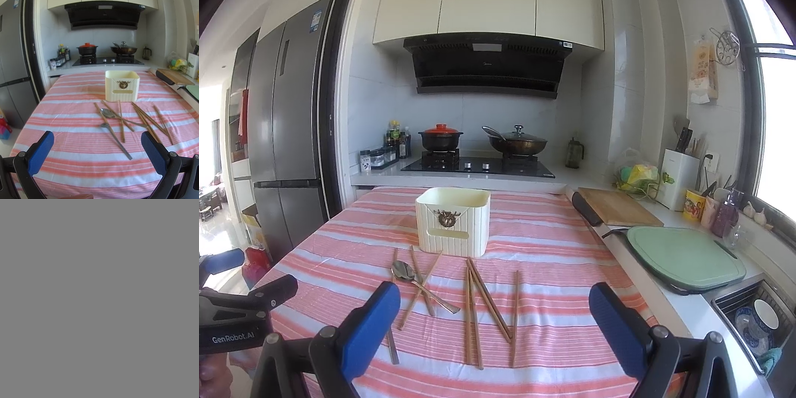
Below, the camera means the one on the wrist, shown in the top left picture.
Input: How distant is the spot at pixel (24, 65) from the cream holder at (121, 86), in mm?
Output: 927 mm
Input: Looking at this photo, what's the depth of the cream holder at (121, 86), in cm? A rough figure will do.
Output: 45 cm
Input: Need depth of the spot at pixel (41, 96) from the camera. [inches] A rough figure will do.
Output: 37 in
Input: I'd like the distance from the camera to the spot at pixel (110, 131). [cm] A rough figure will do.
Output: 35 cm
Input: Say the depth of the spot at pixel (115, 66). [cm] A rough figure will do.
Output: 90 cm
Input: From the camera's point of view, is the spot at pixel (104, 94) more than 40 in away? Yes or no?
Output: No
